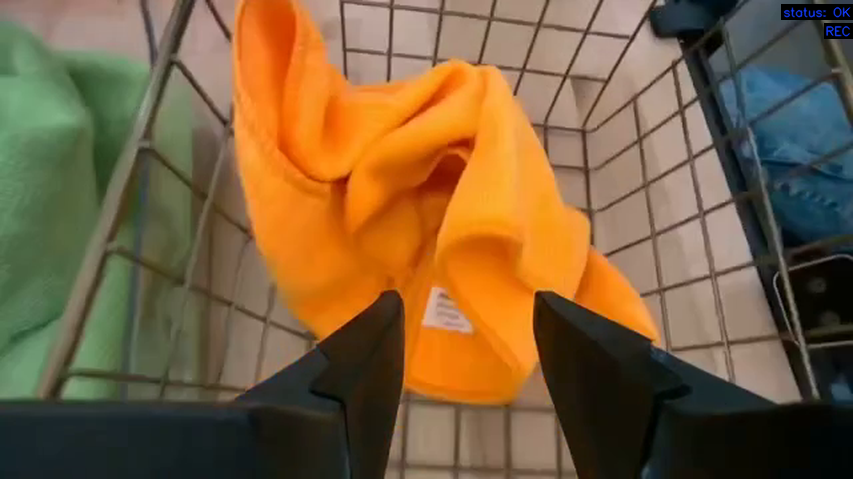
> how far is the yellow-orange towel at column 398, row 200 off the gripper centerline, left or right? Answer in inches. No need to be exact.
1in to the left
